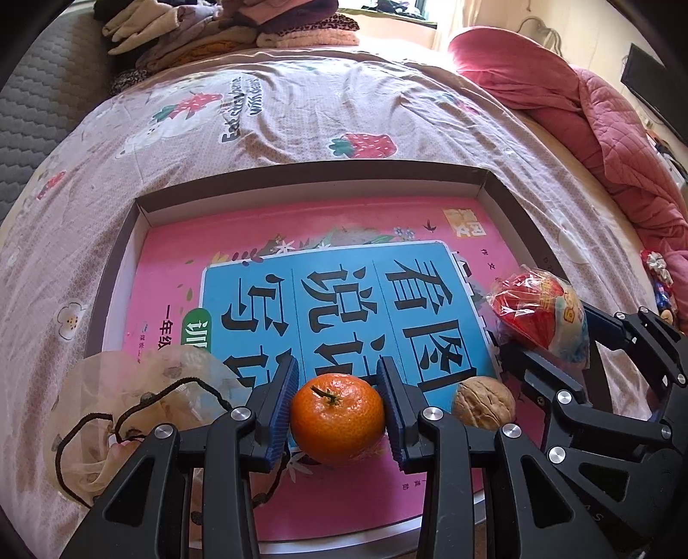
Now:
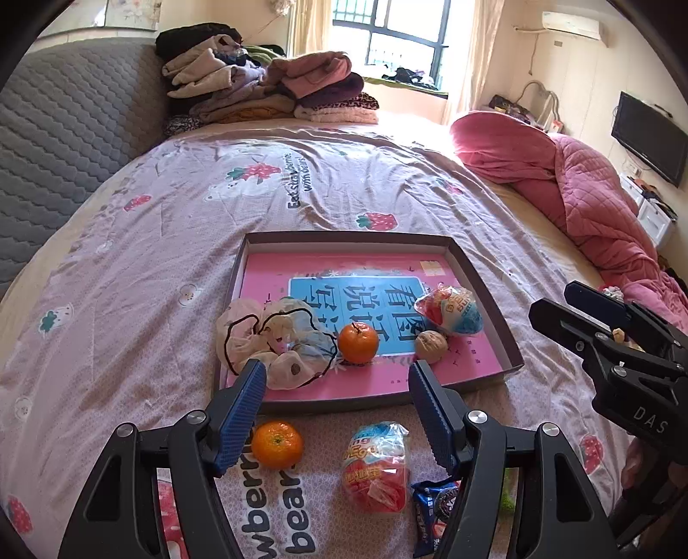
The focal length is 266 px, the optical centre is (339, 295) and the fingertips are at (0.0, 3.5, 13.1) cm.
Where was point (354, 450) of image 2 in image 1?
out of view
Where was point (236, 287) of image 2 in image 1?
[115, 303]
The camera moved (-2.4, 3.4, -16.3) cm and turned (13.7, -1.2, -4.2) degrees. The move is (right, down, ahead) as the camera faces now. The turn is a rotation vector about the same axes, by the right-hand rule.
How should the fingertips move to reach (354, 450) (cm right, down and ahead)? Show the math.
Match in image 1: out of view, so can't triangulate
Depth by eye: about 16.0 cm
Right of the camera: about 1.0 cm
Down from the camera: about 10.7 cm
From the fingertips = (right, down, depth) - fingertips = (1.0, 10.7, 16.0) - (0.0, 3.5, 13.1) = (1.0, 7.2, 2.9) cm
Is that point where the fingertips would close? no
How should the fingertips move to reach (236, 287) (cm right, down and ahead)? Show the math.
Match in image 1: (115, 303)
Lens distortion: too large to triangulate
Depth by eye: about 28.9 cm
Right of the camera: about -11.9 cm
Down from the camera: about -0.8 cm
From the fingertips = (right, down, depth) - fingertips = (-11.9, -0.8, 28.9) - (0.0, 3.5, 13.1) = (-11.9, -4.3, 15.8) cm
Is that point where the fingertips would close? no
